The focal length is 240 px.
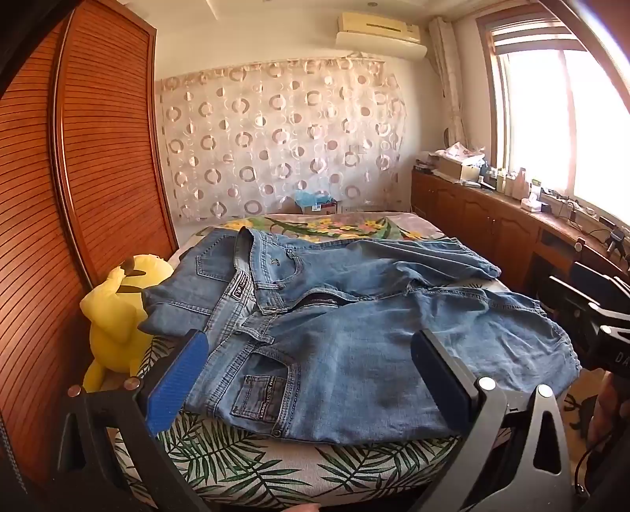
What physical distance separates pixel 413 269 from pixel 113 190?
3.365 ft

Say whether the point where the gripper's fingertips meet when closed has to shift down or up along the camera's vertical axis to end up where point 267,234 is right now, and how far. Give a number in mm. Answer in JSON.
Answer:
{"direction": "up", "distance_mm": 102}

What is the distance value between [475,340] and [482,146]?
6.844 feet

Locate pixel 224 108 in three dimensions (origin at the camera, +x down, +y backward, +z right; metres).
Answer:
(-1.334, -1.668, -0.717)

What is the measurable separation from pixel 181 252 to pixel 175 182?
1156 mm

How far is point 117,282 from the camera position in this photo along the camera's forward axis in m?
0.51

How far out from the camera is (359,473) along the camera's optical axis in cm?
16.1

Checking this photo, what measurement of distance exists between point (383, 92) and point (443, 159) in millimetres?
826

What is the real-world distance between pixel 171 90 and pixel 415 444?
100.11 inches

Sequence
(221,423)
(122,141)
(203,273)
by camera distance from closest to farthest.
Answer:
(221,423), (203,273), (122,141)

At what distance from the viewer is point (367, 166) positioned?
2.06 metres

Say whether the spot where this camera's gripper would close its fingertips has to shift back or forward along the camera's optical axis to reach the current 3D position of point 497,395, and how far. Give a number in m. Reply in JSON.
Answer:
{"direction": "back", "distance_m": 0.078}

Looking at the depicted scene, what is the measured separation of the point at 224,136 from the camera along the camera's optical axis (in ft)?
5.84

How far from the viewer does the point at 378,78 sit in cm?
168.0

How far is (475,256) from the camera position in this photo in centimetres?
47.0

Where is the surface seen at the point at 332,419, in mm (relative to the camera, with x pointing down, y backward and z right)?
(151, -207, 23)

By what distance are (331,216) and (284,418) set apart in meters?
1.49

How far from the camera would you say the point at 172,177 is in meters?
1.85

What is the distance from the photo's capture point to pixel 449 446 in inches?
6.54

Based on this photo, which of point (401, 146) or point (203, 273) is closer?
point (203, 273)

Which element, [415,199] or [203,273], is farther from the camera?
[415,199]

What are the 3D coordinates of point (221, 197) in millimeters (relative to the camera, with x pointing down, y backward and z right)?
(-610, -2021, -785)

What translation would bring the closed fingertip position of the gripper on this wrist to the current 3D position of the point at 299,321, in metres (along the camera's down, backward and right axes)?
(0.041, -0.201, -0.013)

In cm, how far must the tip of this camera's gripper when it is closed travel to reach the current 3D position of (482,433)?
10.2

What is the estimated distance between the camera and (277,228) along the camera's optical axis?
4.669 feet

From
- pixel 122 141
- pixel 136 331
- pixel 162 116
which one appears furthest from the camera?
pixel 162 116

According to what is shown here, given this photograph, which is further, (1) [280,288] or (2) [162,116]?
(2) [162,116]
